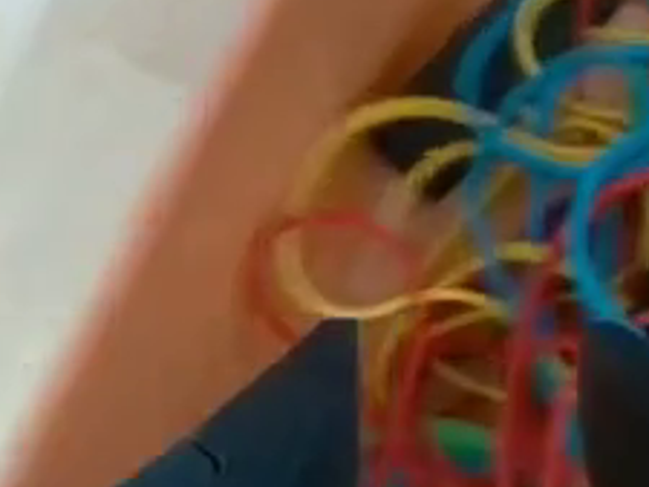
Next, the distance between the orange bin located at (287, 220) and point (592, 456).
9.2 centimetres
How far from the camera would you say the orange bin located at (287, 220) is?
17.9 centimetres
How far does point (327, 338) lie from the point of view of this shot?
9.9 centimetres
How much distance separates the camera from point (462, 257)?
17.3 centimetres
For this image, determine the depth of point (235, 174).
14.6 centimetres
